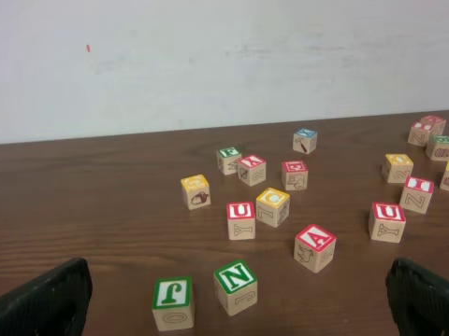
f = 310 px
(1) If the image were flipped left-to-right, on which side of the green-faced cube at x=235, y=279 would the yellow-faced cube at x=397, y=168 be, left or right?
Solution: left
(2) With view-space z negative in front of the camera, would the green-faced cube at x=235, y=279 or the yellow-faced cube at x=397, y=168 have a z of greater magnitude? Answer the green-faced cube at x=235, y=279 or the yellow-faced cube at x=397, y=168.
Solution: the yellow-faced cube
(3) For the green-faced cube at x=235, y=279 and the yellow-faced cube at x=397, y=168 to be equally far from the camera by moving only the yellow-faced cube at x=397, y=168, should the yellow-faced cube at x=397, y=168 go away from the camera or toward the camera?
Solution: toward the camera
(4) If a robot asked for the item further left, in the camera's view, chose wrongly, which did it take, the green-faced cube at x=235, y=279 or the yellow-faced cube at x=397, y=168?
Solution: the yellow-faced cube
